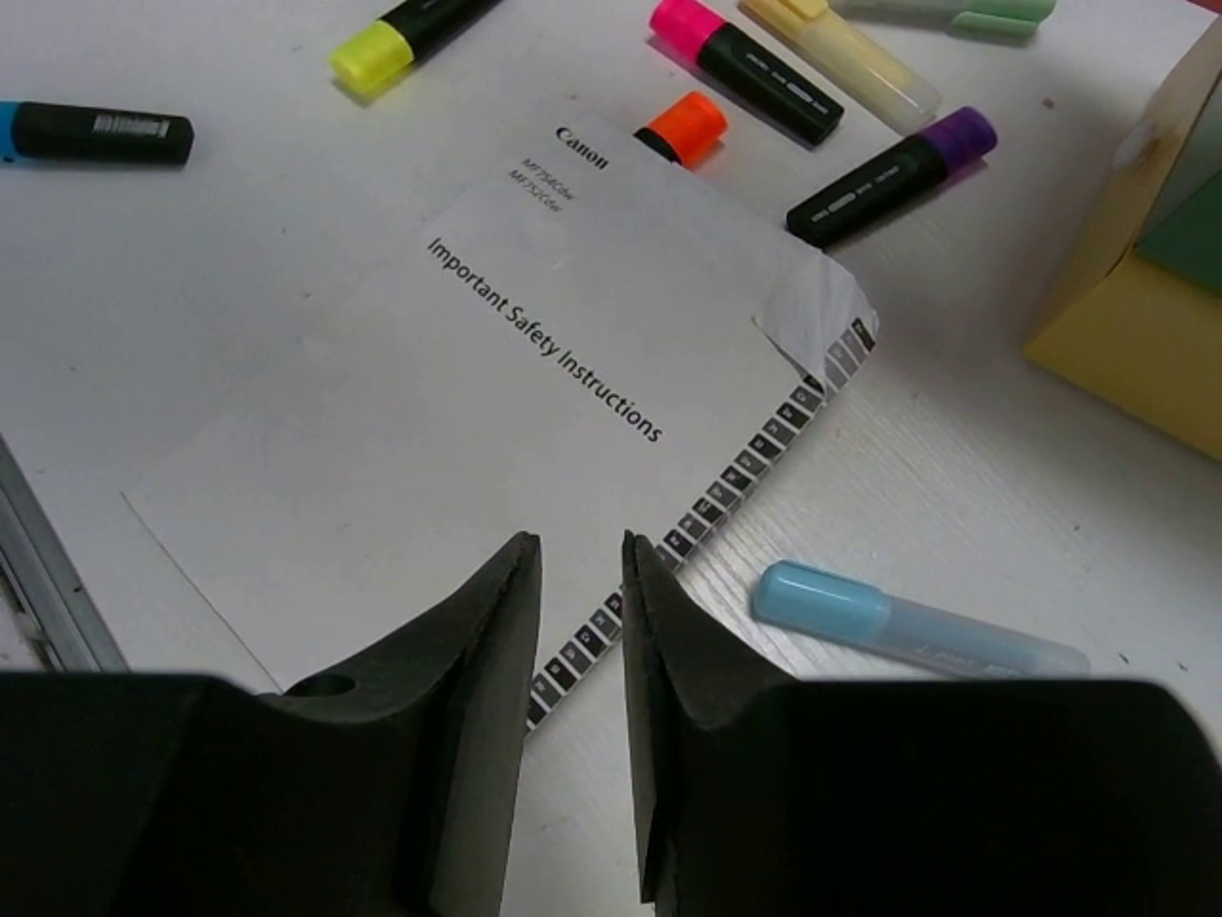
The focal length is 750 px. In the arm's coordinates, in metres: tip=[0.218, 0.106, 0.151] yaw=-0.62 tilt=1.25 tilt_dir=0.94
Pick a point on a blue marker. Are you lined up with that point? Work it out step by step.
Blue marker: pixel (804, 600)
Spot straight below the gripper: (586, 638)
Offset right in the picture ≈ 0.078 m
Offset up in the picture ≈ 0.014 m
Picture right, in the arm's axes = (cos(yaw), sin(yaw)) = (cos(-0.62), sin(-0.62)) = (0.814, -0.581)
Picture up, in the arm's axes = (-sin(yaw), cos(yaw)) = (0.581, 0.814)
Move = offset right × picture right + offset up × picture up = 0.078 × (0.814, -0.581) + 0.014 × (0.581, 0.814) = (0.072, -0.034) m
Goal = tip + move = (0.218, 0.106) + (0.072, -0.034) = (0.290, 0.072) m
Distance to move = √(0.072² + (-0.034)²) = 0.080 m
Lined up (within 0.02 m)? 0.080 ≥ 0.02, so no
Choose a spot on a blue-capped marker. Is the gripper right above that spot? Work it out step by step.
Blue-capped marker: pixel (35, 128)
Spot straight below the gripper: (586, 638)
Offset right in the picture ≈ -0.256 m
Offset up in the picture ≈ 0.225 m
Picture right, in the arm's axes = (cos(yaw), sin(yaw)) = (cos(-0.62), sin(-0.62)) = (0.814, -0.581)
Picture up, in the arm's axes = (-sin(yaw), cos(yaw)) = (0.581, 0.814)
Move = offset right × picture right + offset up × picture up = -0.256 × (0.814, -0.581) + 0.225 × (0.581, 0.814) = (-0.078, 0.332) m
Goal = tip + move = (0.218, 0.106) + (-0.078, 0.332) = (0.140, 0.438) m
Distance to move = √((-0.078)² + 0.332²) = 0.341 m
Lined up (within 0.02 m)? 0.341 ≥ 0.02, so no
